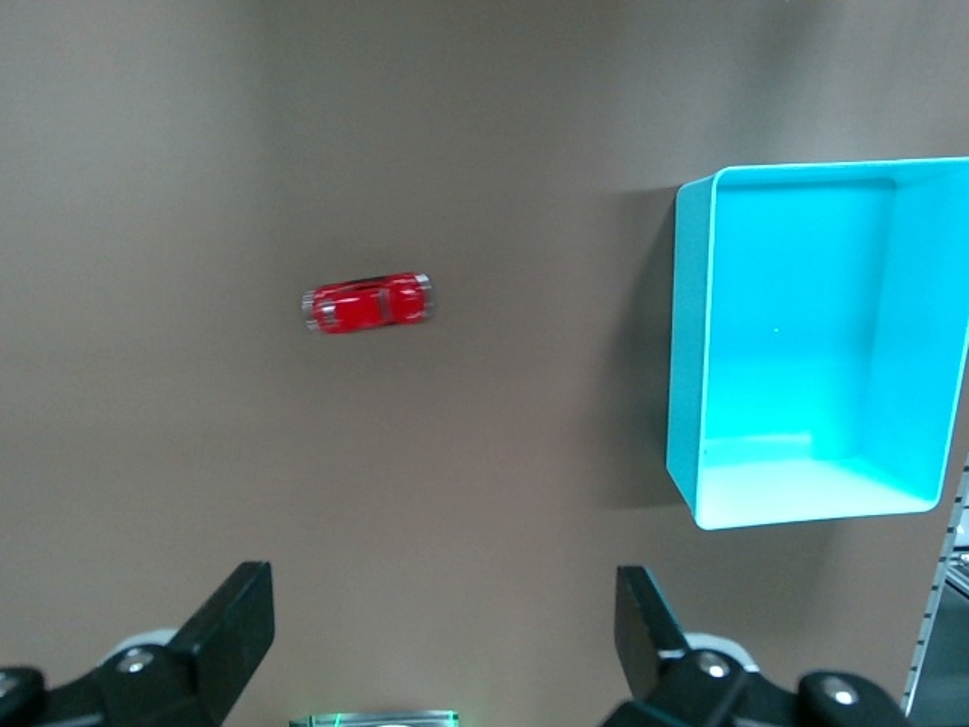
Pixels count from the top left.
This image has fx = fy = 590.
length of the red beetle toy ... 124 millimetres.
